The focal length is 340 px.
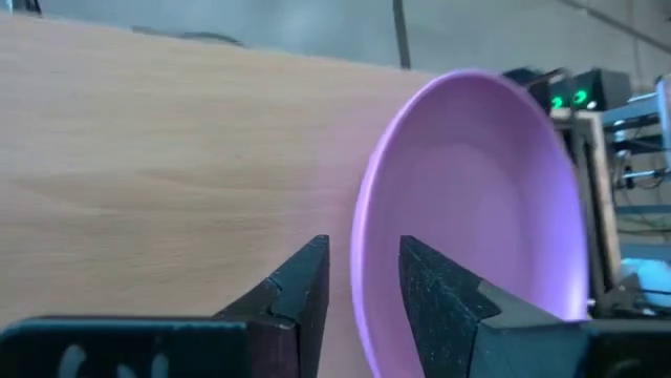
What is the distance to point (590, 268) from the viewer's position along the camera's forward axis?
0.613m

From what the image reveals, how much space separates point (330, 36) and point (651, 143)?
8.051ft

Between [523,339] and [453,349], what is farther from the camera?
[453,349]

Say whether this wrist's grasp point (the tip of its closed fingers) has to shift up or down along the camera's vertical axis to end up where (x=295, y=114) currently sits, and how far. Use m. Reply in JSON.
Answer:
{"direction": "up", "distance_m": 0.052}

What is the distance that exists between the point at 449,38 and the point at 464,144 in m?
1.863

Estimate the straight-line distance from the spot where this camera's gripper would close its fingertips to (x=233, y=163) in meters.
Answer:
0.062

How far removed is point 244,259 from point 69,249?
54 mm

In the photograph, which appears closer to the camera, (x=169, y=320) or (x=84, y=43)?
(x=169, y=320)

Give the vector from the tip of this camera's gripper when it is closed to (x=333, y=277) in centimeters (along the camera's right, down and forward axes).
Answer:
(-1.2, 1.9, 4.1)

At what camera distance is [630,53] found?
134.04 inches

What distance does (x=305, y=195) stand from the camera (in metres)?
0.146

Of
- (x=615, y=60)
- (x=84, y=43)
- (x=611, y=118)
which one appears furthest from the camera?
(x=615, y=60)

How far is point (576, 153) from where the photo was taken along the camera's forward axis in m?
0.609

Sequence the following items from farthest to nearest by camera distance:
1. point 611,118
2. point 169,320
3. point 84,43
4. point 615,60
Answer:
point 615,60
point 611,118
point 84,43
point 169,320

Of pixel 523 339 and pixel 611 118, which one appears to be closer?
pixel 523 339

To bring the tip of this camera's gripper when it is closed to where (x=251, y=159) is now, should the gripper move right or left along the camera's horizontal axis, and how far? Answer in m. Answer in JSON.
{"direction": "left", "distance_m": 0.044}

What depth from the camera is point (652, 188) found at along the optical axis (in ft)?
7.784

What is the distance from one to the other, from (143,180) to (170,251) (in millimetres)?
26

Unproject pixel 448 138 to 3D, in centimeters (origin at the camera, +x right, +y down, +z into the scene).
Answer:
(6.0, -2.9, 18.4)

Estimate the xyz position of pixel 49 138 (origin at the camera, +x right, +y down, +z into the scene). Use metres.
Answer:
(-0.087, -0.016, 0.101)

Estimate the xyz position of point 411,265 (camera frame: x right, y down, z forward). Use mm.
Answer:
(20, 19, 90)

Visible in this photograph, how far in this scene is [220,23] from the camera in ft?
3.738

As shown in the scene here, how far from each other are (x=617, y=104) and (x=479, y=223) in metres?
2.132

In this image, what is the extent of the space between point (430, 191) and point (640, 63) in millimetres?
4779

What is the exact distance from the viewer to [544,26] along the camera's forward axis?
7.923 feet

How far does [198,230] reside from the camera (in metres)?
0.122

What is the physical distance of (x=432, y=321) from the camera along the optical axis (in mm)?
78
